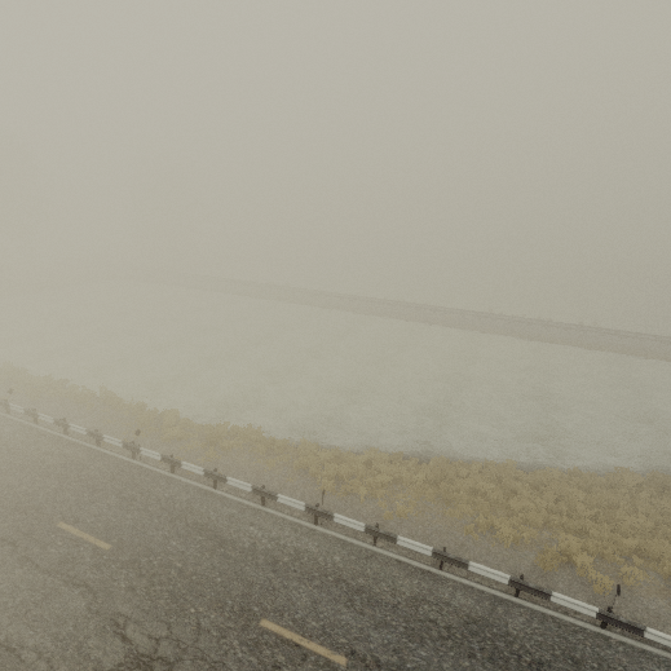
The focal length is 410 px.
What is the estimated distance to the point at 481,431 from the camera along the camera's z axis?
21.5 m

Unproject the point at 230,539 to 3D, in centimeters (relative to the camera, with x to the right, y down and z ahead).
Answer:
(-326, 630, 1255)

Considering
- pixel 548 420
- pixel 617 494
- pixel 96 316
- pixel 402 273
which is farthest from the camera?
pixel 402 273

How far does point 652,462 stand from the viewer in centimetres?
1961

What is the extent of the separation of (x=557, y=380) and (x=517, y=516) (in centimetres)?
1642

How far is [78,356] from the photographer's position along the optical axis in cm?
2805

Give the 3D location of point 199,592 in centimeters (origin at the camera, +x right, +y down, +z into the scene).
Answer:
(-362, 681, 1071)

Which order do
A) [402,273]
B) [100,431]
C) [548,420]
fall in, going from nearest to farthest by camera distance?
[100,431] → [548,420] → [402,273]

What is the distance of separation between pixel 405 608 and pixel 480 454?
31.8 feet

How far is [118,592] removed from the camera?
414 inches

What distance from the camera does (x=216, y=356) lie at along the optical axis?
97.9 feet

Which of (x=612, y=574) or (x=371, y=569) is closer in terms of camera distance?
(x=371, y=569)

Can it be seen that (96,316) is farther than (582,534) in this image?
Yes

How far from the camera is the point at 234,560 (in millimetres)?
11805

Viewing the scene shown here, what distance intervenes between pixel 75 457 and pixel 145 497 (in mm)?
4285

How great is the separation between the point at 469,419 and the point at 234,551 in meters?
14.8

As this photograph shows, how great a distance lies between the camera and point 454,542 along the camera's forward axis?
1356cm

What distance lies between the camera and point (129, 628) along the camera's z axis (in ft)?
31.7

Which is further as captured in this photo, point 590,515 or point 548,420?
point 548,420

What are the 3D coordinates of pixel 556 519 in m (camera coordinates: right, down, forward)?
(7.68, 6.43, 14.96)
